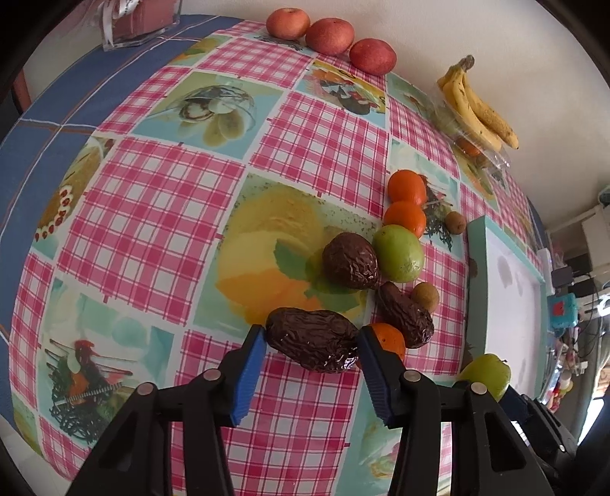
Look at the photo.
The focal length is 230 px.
greater camera distance (the dark wrinkled fruit at (318, 340), the dark brown fruit at (348, 259)): dark brown fruit
the dark brown fruit at (348, 259) grip opening (cm): 4
